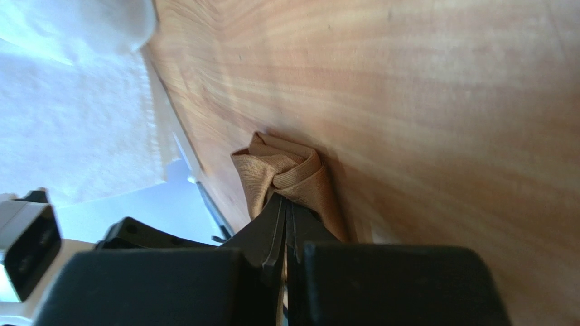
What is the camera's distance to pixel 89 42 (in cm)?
31.8

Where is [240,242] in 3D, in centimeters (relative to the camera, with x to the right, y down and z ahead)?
(-1.3, 2.2, 8.2)

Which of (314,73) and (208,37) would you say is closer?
(314,73)

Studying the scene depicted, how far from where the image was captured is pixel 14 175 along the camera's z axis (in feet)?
1.40

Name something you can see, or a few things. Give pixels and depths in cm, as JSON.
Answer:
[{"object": "bunched napkin", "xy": [279, 170], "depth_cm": 12.8}]

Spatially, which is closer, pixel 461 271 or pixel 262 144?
pixel 461 271

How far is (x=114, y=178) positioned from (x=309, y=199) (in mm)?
440

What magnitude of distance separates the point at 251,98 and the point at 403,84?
11.4 centimetres

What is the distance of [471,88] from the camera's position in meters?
0.06

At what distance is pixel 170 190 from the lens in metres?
0.79

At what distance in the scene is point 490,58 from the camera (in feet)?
0.18

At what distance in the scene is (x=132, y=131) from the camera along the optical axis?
482 mm

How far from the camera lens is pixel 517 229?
6.3 cm

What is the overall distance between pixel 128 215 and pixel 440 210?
32.48 inches

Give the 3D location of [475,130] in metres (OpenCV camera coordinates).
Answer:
(0.041, -0.007, 0.063)

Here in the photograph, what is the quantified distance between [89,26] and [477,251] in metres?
0.37

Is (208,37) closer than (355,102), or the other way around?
(355,102)

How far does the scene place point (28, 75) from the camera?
462 mm
